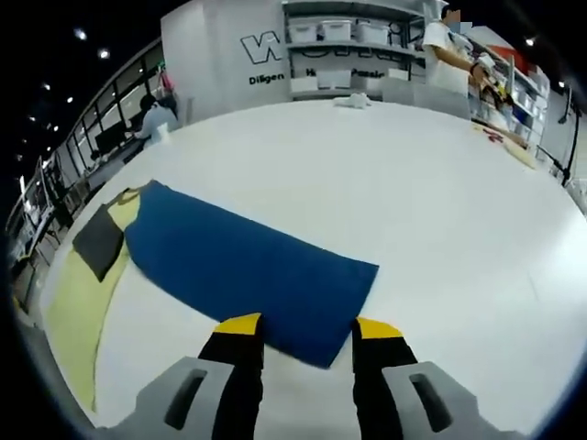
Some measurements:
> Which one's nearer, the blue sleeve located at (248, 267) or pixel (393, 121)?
blue sleeve located at (248, 267)
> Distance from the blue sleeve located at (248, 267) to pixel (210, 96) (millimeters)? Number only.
2685
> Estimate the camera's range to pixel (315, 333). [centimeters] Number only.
12
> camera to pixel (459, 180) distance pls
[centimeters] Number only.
24
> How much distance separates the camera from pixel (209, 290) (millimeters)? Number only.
146
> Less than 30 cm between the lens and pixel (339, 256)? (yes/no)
Yes.
